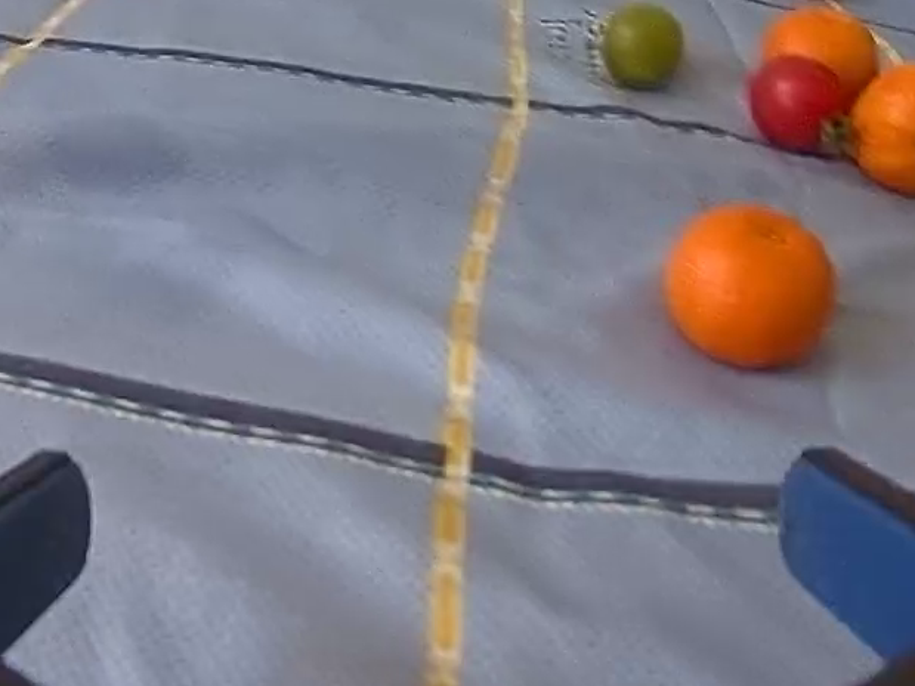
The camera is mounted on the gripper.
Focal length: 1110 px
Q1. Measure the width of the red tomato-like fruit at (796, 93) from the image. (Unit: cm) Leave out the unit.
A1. 3.0

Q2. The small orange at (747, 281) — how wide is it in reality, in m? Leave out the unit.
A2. 0.038

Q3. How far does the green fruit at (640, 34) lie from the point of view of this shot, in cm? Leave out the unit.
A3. 35.7

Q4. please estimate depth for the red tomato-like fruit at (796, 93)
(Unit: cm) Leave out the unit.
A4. 32.7

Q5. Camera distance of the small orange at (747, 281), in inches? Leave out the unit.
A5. 9.0

